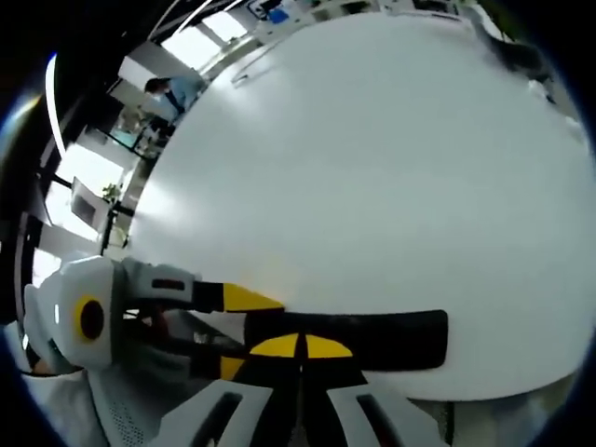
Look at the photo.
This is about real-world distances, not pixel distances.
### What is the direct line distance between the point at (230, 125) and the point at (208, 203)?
18.9 centimeters.

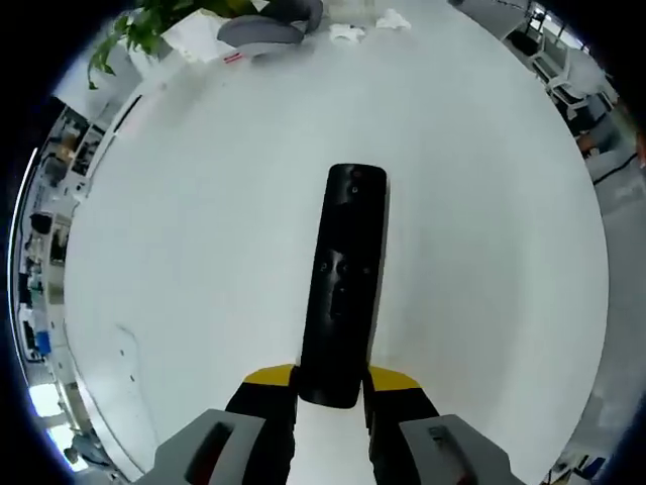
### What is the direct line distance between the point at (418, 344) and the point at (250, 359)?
11.1 centimeters.

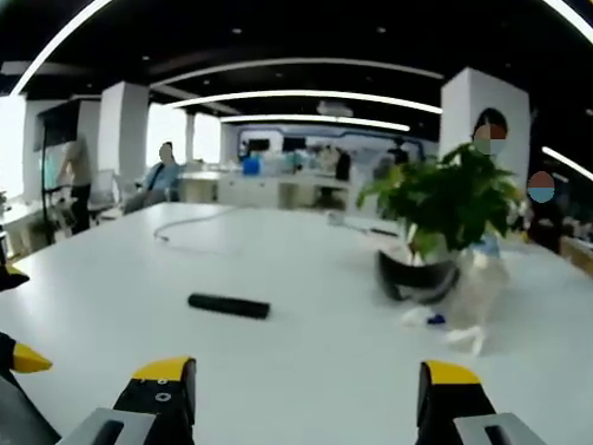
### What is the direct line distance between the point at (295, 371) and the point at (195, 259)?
42.0 centimeters.

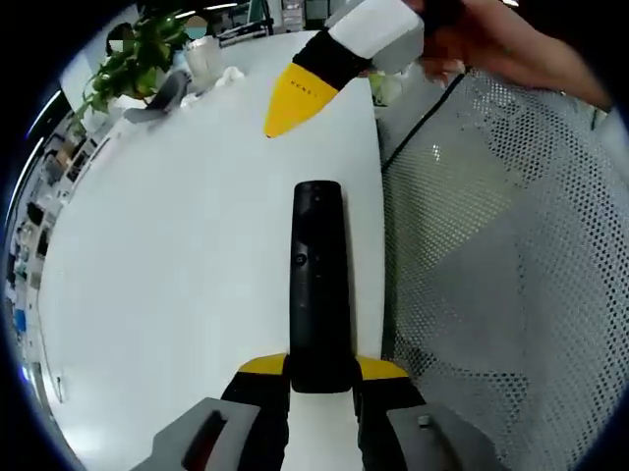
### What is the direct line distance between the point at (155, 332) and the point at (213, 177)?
16.2 centimeters.

